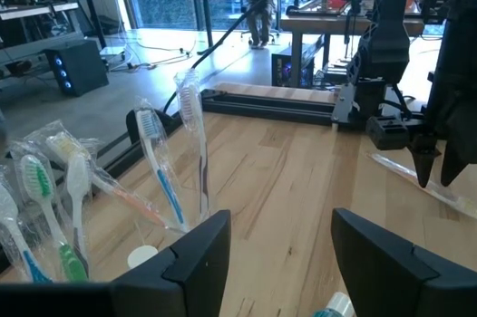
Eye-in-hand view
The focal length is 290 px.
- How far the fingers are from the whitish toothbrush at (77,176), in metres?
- around 0.179 m
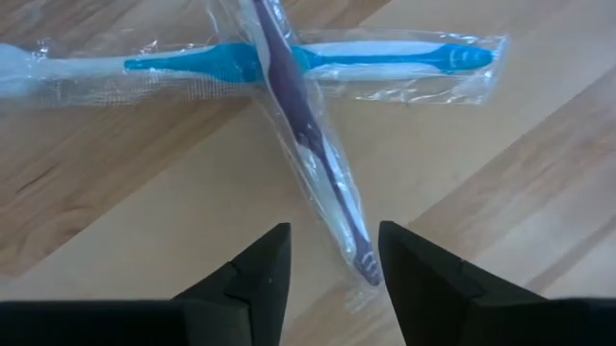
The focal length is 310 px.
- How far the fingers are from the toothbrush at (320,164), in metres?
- around 0.024 m
